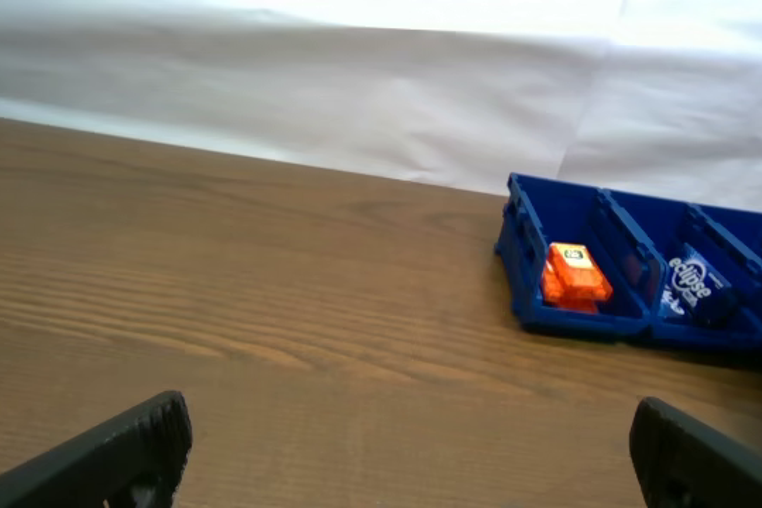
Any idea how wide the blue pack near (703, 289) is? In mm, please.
Around 41 millimetres.
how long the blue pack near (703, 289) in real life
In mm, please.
Around 75 millimetres.
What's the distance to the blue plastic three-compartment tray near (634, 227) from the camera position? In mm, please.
Around 403 millimetres.
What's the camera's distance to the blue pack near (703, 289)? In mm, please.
Around 403 millimetres.
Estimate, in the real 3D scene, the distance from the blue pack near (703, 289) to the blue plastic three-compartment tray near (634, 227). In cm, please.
Around 8.3 centimetres.
